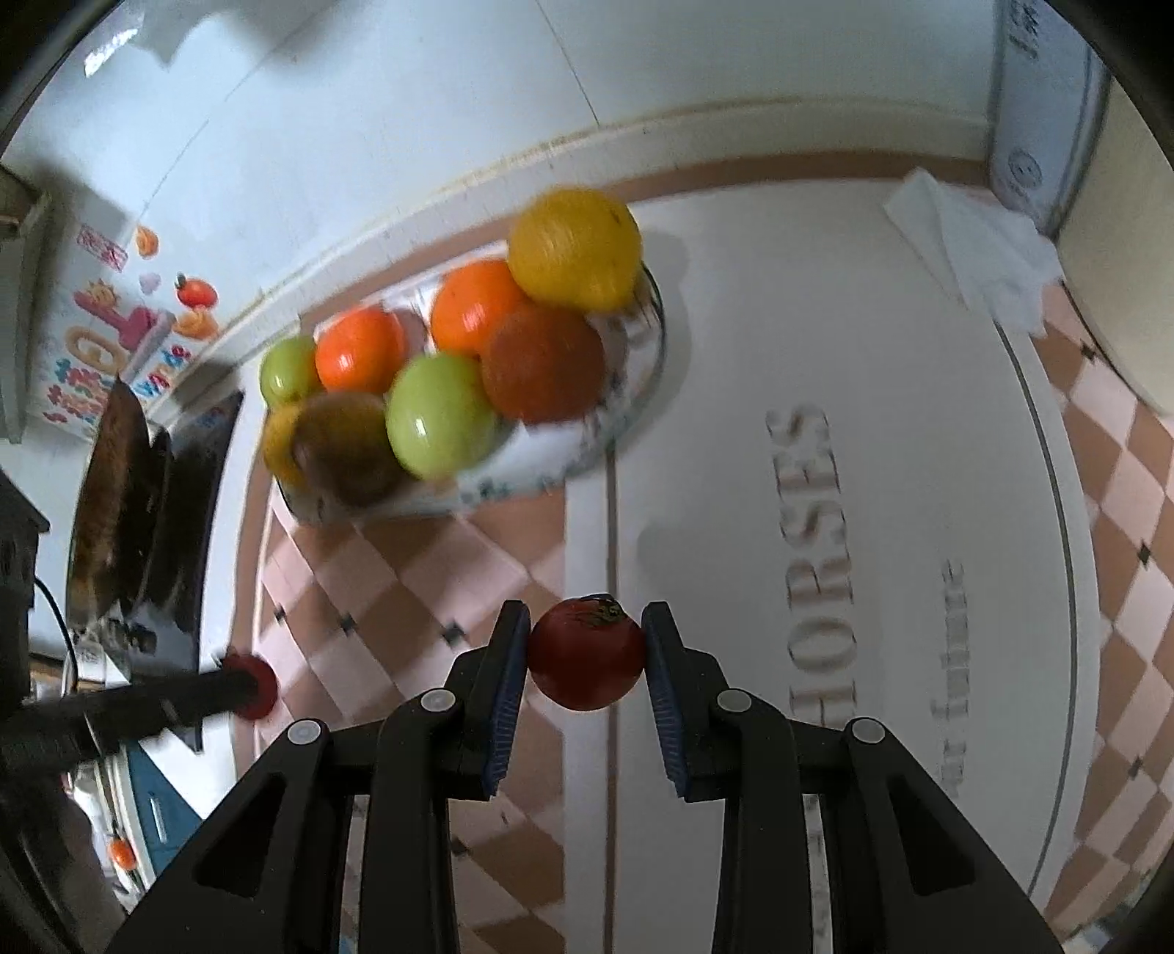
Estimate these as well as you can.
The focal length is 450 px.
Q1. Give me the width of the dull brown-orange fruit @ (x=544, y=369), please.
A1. 5.1 centimeters

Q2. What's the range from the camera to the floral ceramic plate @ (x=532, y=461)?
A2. 20.9 centimeters

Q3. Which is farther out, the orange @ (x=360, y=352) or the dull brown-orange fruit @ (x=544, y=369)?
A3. the orange

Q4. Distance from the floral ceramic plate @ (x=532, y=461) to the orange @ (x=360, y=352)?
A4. 13.2 centimeters

